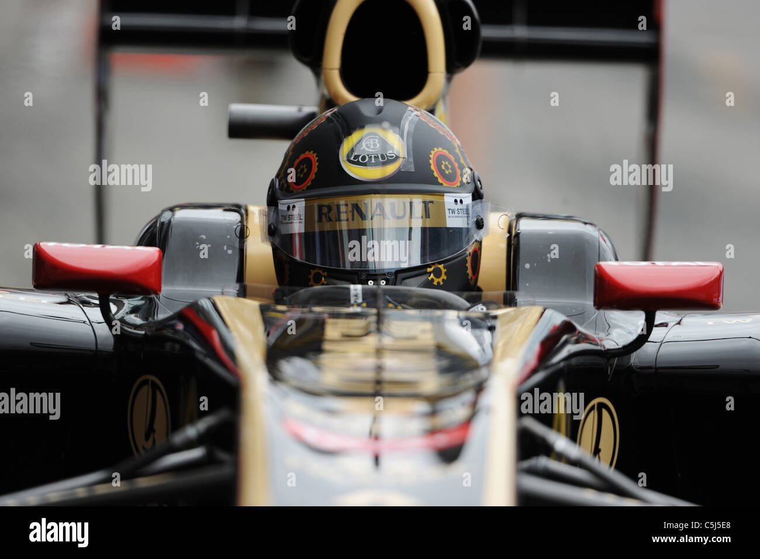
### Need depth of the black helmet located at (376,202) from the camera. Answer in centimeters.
148.5 cm.

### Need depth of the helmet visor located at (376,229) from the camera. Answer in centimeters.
147.2 cm.

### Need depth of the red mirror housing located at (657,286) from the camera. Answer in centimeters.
122.1 cm.

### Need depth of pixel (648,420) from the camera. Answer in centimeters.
148.9 cm.

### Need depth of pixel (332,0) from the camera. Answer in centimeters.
189.2 cm.

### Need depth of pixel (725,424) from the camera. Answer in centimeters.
147.4 cm.

